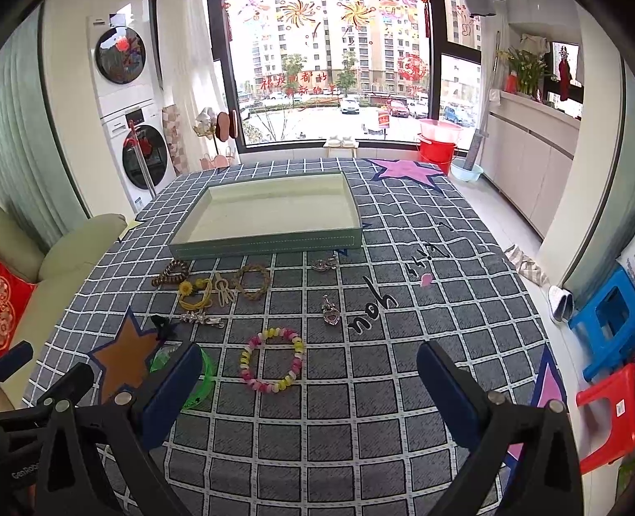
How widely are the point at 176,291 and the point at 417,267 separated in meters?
0.327

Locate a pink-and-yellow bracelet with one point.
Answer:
(273, 360)

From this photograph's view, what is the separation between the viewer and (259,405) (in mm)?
197

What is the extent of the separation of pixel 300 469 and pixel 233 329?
163mm

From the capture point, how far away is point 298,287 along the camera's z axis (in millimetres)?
306

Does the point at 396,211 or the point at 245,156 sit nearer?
the point at 396,211

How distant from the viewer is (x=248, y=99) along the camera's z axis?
1.864 m

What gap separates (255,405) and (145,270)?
297 mm

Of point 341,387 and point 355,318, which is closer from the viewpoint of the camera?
point 341,387

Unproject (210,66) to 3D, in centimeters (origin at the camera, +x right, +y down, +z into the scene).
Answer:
(-85.6, -161.1, 152.3)

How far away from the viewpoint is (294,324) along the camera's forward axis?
10.45 inches

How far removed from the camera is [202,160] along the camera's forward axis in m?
1.836

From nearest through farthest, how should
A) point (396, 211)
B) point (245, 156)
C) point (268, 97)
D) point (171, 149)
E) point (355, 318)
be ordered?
point (355, 318) < point (396, 211) < point (171, 149) < point (268, 97) < point (245, 156)

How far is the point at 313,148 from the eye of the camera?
2083mm

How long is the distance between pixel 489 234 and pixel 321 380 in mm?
378

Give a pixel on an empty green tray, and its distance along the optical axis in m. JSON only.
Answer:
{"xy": [266, 242], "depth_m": 0.341}

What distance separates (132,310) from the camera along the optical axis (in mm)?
283

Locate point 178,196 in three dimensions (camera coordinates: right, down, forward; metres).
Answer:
(-0.346, -0.159, 0.556)

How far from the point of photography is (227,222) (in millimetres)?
427
